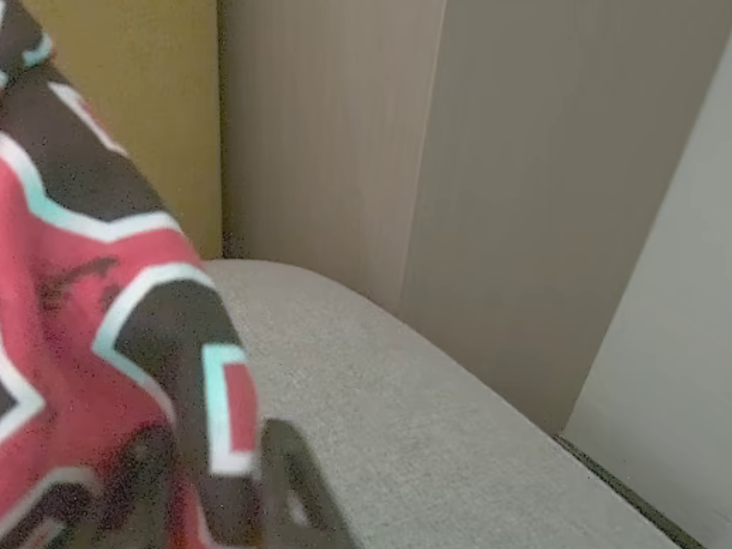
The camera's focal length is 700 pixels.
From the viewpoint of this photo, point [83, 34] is 14.6 inches away.
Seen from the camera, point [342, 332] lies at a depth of 13.1 inches.
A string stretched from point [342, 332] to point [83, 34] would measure 8.4 inches.
